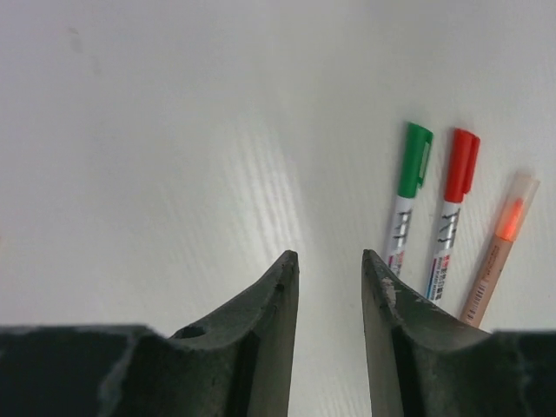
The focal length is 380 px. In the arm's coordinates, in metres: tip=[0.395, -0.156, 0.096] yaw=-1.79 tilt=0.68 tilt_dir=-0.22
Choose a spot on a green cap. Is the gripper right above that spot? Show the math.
Green cap: pixel (419, 138)
Where the gripper would land: (330, 214)
Offset right in the image ~ 0.049 m
Offset up in the image ~ 0.045 m
Image right, in the arm's axes = (cos(yaw), sin(yaw)) = (cos(-1.79), sin(-1.79)) = (-0.217, -0.976)
Image up, in the arm's axes = (-sin(yaw), cos(yaw)) = (0.976, -0.217)
Move = offset right * image right + offset up * image up = 0.049 * (-0.217, -0.976) + 0.045 * (0.976, -0.217) = (0.033, -0.058) m
New position = tip + move = (0.395, -0.156) + (0.033, -0.058) = (0.428, -0.214) m
Length of the move = sqrt(0.033**2 + (-0.058)**2) = 0.067 m
Lined up (within 0.02 m)? 0.067 >= 0.02, so no
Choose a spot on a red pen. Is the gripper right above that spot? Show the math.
Red pen: pixel (465, 149)
Where the gripper would land: (330, 214)
Offset right in the image ~ 0.074 m
Offset up in the image ~ 0.039 m
Image right, in the arm's axes = (cos(yaw), sin(yaw)) = (cos(-1.79), sin(-1.79)) = (-0.217, -0.976)
Image up, in the arm's axes = (-sin(yaw), cos(yaw)) = (0.976, -0.217)
Move = offset right * image right + offset up * image up = 0.074 * (-0.217, -0.976) + 0.039 * (0.976, -0.217) = (0.022, -0.081) m
New position = tip + move = (0.395, -0.156) + (0.022, -0.081) = (0.417, -0.237) m
Length of the move = sqrt(0.022**2 + (-0.081)**2) = 0.084 m
Lined up (within 0.02 m)? 0.084 >= 0.02, so no
